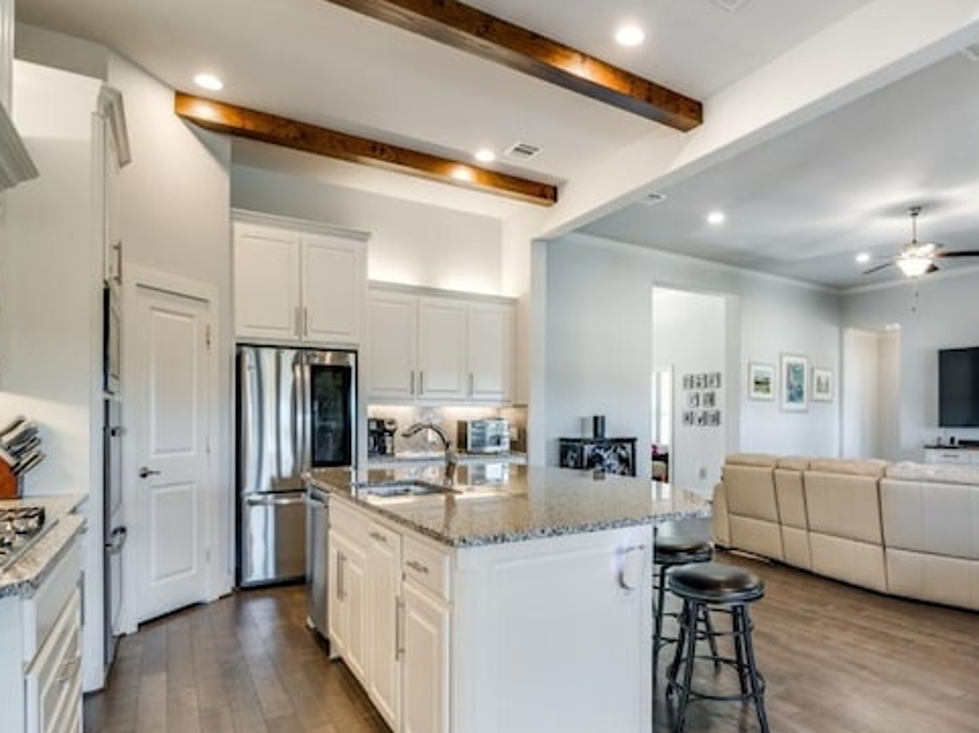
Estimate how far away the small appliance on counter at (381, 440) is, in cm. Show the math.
Edge pixels: (381, 417), (381, 457)
Real span ≈ 34.2 cm
Apparent span = 457 - 417 = 40 px
Focal length ≈ 610 px
Distance = focal length · real span / apparent span = 610 · 34.2 / 40 = 521.5 cm
